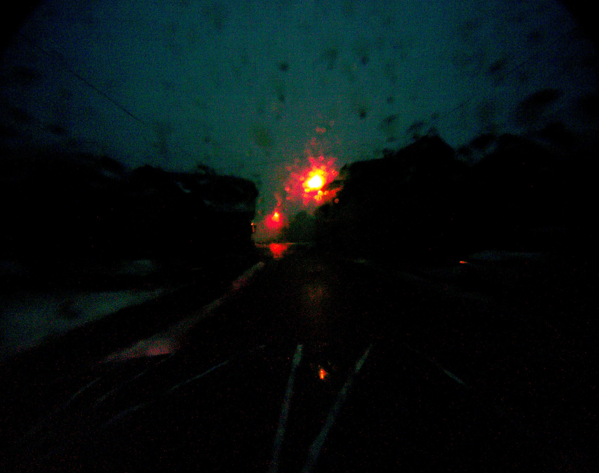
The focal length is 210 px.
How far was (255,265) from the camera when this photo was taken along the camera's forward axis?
12960 mm

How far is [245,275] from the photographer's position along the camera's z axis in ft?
30.2

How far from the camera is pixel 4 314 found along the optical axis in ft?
13.2

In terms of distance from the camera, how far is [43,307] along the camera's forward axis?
15.2ft

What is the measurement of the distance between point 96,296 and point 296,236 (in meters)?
66.2

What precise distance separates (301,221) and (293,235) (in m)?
5.61

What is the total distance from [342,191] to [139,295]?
25.4 meters

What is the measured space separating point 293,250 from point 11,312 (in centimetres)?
2313

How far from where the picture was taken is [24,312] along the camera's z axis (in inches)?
169

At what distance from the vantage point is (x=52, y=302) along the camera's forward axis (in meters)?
4.92

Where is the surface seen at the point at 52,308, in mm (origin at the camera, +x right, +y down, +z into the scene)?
(-5433, 1530, 4596)

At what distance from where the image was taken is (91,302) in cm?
498

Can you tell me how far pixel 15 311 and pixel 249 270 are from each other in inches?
276

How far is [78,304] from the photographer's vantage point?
4.84m

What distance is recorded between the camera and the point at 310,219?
72.8m

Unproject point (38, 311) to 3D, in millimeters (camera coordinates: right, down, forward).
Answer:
(-5497, 1515, 4408)

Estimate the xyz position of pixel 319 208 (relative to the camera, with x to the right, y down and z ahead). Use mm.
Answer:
(2803, -4546, 31996)
